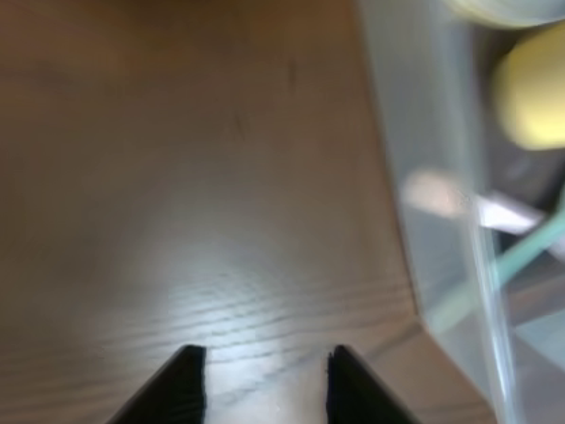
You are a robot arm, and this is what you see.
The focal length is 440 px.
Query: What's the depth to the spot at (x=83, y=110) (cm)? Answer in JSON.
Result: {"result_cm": 21.3}
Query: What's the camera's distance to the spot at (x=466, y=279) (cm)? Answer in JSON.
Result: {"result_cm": 29.1}
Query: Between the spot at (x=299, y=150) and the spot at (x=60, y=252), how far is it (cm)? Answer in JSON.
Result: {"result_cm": 13.9}
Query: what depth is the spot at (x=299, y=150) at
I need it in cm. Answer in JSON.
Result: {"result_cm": 24.4}
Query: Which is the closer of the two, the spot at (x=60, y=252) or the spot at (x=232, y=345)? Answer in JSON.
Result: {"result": "spot at (x=60, y=252)"}
